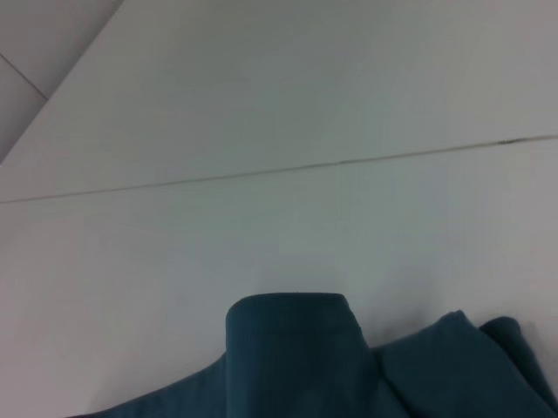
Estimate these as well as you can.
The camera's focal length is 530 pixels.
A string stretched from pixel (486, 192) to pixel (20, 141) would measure 27.6 in.
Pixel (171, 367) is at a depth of 13.6 in.
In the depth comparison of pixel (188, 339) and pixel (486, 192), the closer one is pixel (486, 192).
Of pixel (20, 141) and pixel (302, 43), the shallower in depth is pixel (302, 43).
